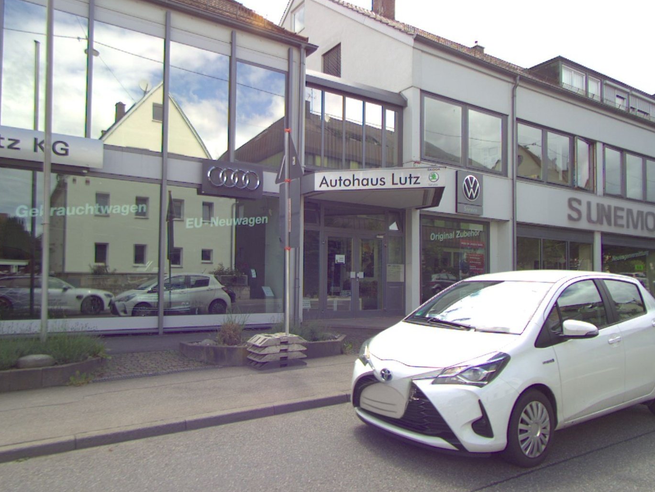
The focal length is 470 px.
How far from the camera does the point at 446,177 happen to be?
1423cm

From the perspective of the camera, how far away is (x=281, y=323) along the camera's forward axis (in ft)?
24.1

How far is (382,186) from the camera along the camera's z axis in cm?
1069

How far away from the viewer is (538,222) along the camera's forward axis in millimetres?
17277

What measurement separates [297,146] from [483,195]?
6824mm

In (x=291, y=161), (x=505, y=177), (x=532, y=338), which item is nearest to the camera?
(x=532, y=338)

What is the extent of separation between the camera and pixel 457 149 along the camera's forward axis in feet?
48.0

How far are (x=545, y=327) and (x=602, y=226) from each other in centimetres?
1774

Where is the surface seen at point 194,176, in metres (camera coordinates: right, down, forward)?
(-2.77, -1.39, 9.61)

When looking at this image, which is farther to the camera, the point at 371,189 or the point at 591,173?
the point at 591,173

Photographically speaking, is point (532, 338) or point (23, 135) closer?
point (532, 338)

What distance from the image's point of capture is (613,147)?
20.3 meters

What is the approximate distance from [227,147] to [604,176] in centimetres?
1841

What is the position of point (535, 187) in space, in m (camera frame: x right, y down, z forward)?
(6.97, -1.90, 16.72)

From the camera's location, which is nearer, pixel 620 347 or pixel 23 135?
pixel 620 347

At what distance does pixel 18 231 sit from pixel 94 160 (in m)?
15.6

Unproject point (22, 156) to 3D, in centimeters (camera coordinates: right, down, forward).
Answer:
(-519, -147, 760)

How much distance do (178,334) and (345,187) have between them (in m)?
4.87

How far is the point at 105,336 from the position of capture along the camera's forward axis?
26.2 feet

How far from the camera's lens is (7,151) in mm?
7475

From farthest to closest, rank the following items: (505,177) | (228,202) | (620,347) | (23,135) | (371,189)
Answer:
(505,177) > (228,202) > (371,189) > (23,135) > (620,347)

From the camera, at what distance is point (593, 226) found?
62.5 ft

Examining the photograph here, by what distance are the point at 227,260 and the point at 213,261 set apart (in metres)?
0.79
